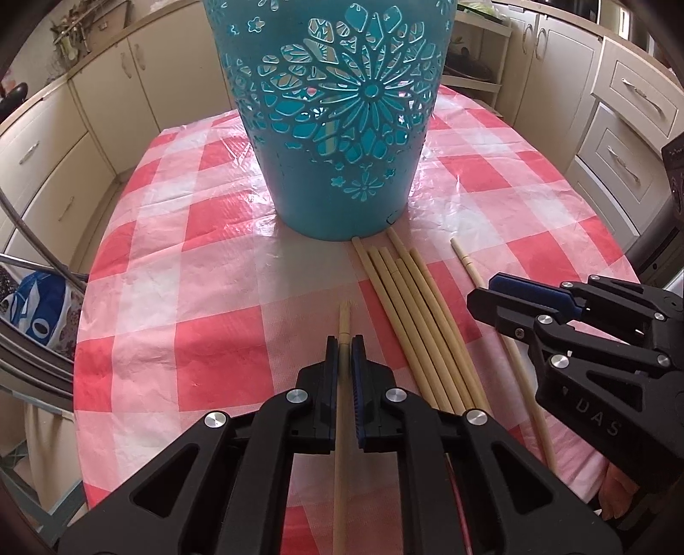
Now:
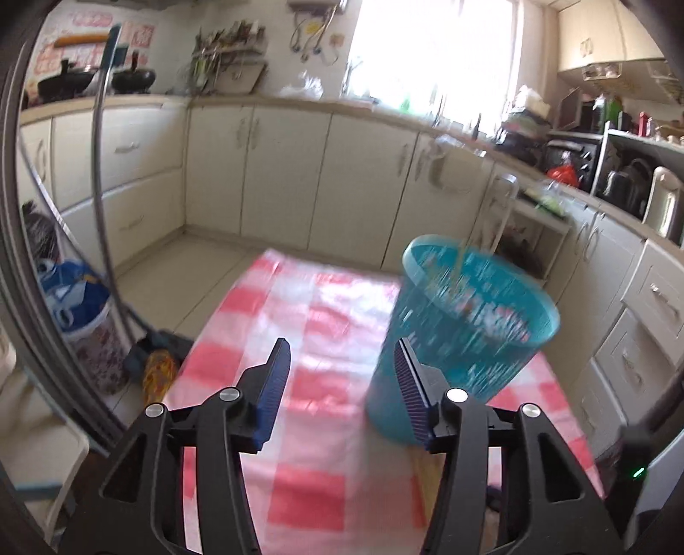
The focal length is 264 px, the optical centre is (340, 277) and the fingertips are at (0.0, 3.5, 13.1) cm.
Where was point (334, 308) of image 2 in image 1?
[233, 136]
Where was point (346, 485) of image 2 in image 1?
[264, 319]
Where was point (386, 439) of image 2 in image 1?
[311, 242]
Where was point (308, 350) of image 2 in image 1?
[203, 186]
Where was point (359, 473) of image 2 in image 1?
[277, 299]
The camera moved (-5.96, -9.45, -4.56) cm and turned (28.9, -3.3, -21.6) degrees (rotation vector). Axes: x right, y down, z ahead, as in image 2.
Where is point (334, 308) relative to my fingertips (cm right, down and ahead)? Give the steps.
In image 1: (233, 136)
Lens distortion: too large to triangulate
Depth ≈ 36.5 cm
Right of the camera = (x - centre x) × depth / focal length = (334 - 340) × 36.5 / 264 = -0.8 cm
Down from the camera = (y - centre y) × depth / focal length = (308 - 277) × 36.5 / 264 = 4.3 cm
From the fingertips = (right, down, depth) - fingertips = (-0.8, 4.3, 36.5) - (0.0, 3.5, 13.1) = (-0.8, 0.8, 23.4) cm
If I closed now, would that point be between the fingertips? no
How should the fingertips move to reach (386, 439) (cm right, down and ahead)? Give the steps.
In image 1: (311, 242)
Lens distortion: too large to triangulate
Depth ≈ 21.0 cm
Right of the camera ≈ 4.3 cm
Down from the camera ≈ 15.2 cm
From the fingertips = (right, down, depth) - fingertips = (4.3, 15.2, 21.0) - (0.0, 3.5, 13.1) = (4.3, 11.7, 7.9) cm
If I closed now, would that point be between the fingertips? no
